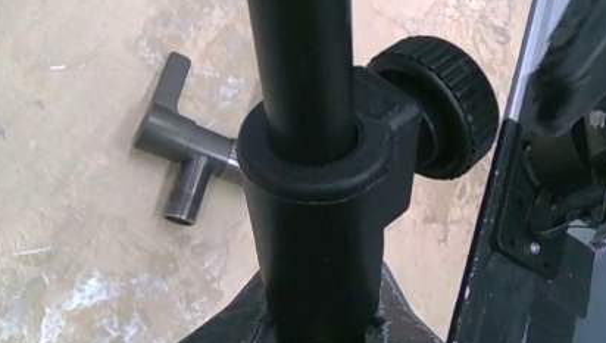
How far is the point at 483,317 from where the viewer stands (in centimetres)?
48.0

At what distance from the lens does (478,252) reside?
49.7 cm

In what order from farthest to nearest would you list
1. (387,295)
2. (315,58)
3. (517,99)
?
1. (517,99)
2. (387,295)
3. (315,58)

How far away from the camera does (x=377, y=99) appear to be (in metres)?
0.081

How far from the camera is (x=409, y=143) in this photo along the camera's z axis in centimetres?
8.3

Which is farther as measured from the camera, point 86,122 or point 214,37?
point 214,37

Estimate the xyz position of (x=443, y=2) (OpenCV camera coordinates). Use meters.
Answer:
(0.131, -0.157, 0.576)

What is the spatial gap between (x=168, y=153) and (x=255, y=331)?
0.314 meters

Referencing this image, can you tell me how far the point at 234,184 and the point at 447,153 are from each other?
34.4cm

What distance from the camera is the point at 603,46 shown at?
68mm

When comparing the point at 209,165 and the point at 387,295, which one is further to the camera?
the point at 209,165

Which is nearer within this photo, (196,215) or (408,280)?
(196,215)

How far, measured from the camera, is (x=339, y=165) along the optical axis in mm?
73

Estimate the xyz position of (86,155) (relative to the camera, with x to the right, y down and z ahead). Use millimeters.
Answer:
(-129, -10, 393)

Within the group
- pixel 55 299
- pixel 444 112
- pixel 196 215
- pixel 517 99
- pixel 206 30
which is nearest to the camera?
pixel 444 112

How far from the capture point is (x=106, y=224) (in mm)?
386

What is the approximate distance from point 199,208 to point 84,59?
0.118m

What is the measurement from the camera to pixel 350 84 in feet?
0.229

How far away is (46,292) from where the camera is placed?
361 mm

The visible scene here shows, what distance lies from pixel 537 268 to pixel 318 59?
19.58 inches

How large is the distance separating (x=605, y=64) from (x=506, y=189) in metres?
0.469

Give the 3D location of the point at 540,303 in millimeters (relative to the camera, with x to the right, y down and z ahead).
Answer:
(196, 109, 506)
